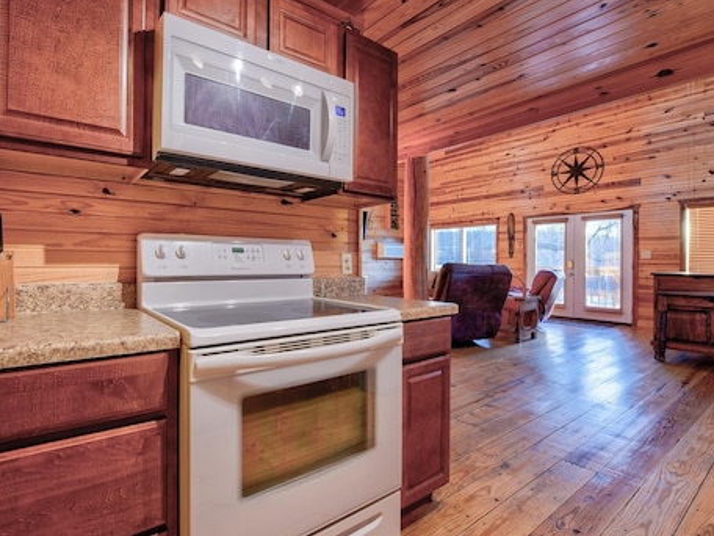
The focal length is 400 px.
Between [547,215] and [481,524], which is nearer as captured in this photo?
[481,524]

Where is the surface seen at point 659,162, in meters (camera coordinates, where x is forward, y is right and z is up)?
(6.20, 4.38, 1.55)

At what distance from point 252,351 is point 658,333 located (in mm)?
4764

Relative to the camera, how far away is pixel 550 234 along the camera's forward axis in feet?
24.0

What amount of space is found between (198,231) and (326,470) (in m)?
1.08

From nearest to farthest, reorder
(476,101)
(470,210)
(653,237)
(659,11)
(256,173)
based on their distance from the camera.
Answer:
1. (256,173)
2. (659,11)
3. (476,101)
4. (653,237)
5. (470,210)

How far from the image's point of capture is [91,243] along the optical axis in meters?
1.42

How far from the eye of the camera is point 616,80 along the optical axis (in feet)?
9.94

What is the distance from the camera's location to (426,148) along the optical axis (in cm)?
478

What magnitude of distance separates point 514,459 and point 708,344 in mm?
3128

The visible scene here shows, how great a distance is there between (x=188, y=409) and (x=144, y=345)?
0.63ft

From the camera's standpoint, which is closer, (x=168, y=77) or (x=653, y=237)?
(x=168, y=77)

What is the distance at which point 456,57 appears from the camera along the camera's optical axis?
9.16 ft

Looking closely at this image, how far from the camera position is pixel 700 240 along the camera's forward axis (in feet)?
19.5

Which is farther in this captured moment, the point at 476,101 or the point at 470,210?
the point at 470,210

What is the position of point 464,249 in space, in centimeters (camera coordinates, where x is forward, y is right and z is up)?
(864, 221, 39)

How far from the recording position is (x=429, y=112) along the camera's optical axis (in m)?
3.79

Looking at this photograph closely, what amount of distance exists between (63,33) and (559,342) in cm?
561

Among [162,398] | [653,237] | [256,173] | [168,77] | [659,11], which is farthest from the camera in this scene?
[653,237]

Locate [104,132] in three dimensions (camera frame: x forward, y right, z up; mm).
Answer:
(1202, -812, 433)

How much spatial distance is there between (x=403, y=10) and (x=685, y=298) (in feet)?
12.8

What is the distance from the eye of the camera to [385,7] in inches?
89.1

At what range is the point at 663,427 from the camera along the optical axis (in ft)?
8.78
